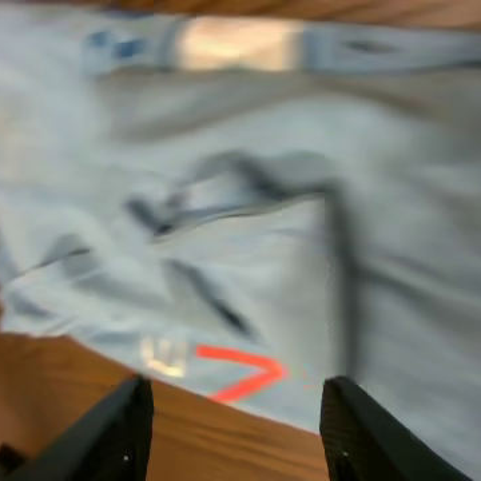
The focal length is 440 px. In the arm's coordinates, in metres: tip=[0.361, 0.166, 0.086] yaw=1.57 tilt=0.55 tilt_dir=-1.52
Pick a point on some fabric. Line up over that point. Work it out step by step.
Fabric: at (309, 222)
Spot straight below the gripper: (364, 238)
Offset right in the image ≈ -0.018 m
Offset up in the image ≈ 0.006 m
Image right, in the arm's axes = (cos(yaw), sin(yaw)) = (cos(1.57), sin(1.57)) = (0.001, 1.000)
Image up, in the arm's axes = (-sin(yaw), cos(yaw)) = (-1.000, 0.001)
Move = offset right · image right + offset up · image up = -0.018 · (0.001, 1.000) + 0.006 · (-1.000, 0.001) = (-0.006, -0.018) m
Goal = tip + move = (0.361, 0.166) + (-0.006, -0.018) = (0.355, 0.148) m
Distance to move = √((-0.006)² + (-0.018)²) = 0.019 m
Lined up to begin with (within 0.02 m)? 0.019 < 0.02, so yes
